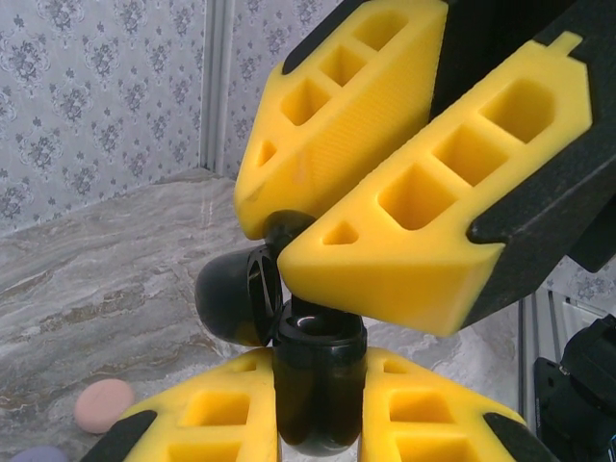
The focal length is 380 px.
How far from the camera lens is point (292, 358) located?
0.237 feet

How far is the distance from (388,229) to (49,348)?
460mm

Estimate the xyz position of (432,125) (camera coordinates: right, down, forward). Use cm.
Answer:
(2.2, -1.9, 6.9)

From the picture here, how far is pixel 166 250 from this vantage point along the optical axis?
581mm

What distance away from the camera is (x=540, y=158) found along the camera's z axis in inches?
2.29

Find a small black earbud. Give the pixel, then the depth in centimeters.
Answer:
(281, 226), 8.1 centimeters

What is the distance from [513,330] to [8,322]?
26.15 inches

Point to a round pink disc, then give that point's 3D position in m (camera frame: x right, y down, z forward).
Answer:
(104,405), at (-0.188, 0.157, 0.338)

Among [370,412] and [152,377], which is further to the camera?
[152,377]

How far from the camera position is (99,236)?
0.58 metres

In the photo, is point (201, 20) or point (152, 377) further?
point (201, 20)

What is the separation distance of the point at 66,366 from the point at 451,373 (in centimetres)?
43.9

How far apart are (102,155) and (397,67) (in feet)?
2.32

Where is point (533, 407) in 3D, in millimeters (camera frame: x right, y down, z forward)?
(266, 212, 450)

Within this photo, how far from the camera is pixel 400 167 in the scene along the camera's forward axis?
6.8 cm

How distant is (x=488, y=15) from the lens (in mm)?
88

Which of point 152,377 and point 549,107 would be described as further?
point 152,377

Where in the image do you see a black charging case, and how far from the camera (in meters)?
(320,405), 0.072 meters

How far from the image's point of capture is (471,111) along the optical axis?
0.218 ft

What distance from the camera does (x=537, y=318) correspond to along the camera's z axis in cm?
60.8

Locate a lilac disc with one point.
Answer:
(38,454)
